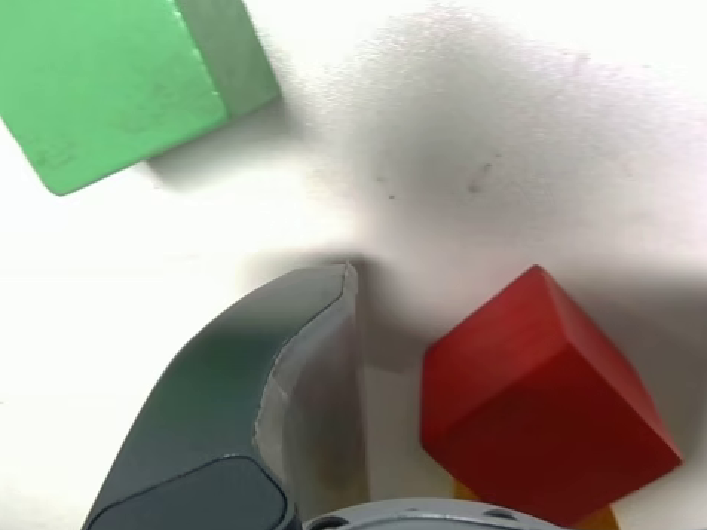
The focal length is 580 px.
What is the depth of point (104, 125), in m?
0.102
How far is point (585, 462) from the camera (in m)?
0.122
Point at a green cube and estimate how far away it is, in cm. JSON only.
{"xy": [104, 64], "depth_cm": 9.7}
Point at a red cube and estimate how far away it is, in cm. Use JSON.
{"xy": [539, 416], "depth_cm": 11.9}
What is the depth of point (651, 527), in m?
0.181
